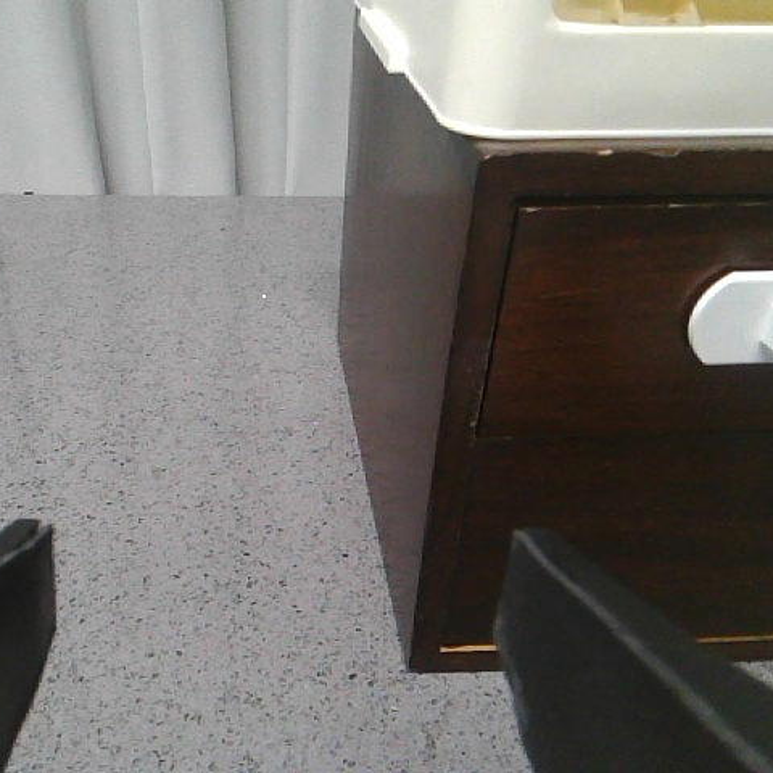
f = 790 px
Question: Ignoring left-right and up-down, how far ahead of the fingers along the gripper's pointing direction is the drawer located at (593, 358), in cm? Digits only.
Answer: 12

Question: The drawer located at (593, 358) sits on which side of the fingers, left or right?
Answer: right

